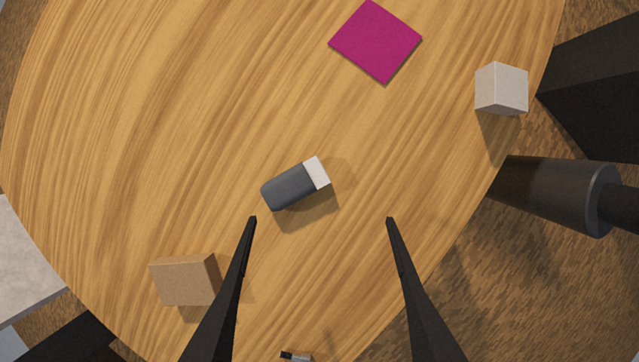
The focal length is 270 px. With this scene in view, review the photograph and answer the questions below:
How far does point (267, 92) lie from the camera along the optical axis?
22.0cm

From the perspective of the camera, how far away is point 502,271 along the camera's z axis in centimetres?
115.0

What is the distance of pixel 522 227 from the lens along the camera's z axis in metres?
1.118

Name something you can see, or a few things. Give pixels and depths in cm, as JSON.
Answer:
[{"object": "block", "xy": [501, 90], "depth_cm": 17.2}, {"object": "plug", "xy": [295, 184], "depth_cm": 20.9}, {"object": "bolt", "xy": [295, 357], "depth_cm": 23.7}, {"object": "box", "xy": [186, 279], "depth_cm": 22.2}, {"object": "tile", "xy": [374, 40], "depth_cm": 20.7}]

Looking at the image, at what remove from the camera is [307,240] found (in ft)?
0.764

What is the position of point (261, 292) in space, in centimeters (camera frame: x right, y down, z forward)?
(-5.6, 10.6, 24.2)

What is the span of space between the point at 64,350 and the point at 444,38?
71.34 inches

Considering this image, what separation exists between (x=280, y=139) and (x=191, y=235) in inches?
4.99

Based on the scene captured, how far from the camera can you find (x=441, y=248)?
0.226m

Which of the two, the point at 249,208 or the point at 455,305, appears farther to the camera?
the point at 455,305

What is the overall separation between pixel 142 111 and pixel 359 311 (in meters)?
0.291

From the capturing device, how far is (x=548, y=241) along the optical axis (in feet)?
3.656

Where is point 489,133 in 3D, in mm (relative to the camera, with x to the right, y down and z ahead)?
(153, -43, 211)

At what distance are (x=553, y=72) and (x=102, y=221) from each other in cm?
165.0

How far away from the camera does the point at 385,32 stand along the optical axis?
8.08 inches

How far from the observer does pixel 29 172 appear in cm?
25.4

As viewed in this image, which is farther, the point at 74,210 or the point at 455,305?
the point at 455,305
